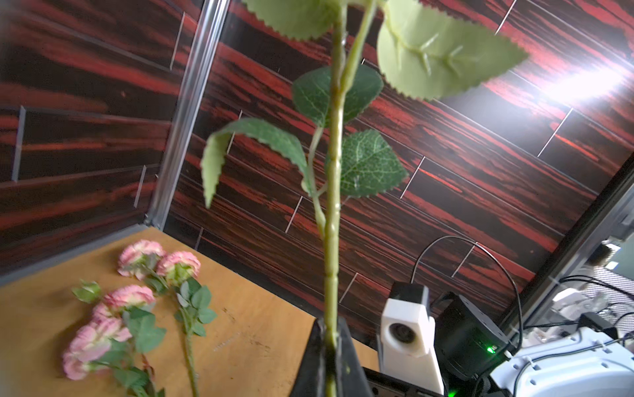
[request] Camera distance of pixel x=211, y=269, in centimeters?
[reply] roughly 57.2 centimeters
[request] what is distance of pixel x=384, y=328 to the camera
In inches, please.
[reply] roughly 7.0 inches
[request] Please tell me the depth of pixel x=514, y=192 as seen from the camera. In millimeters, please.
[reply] roughly 521 millimeters
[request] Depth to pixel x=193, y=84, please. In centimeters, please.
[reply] roughly 53.9 centimeters
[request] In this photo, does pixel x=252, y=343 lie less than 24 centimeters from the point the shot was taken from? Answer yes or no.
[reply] no
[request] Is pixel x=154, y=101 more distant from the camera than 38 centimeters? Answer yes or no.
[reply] yes
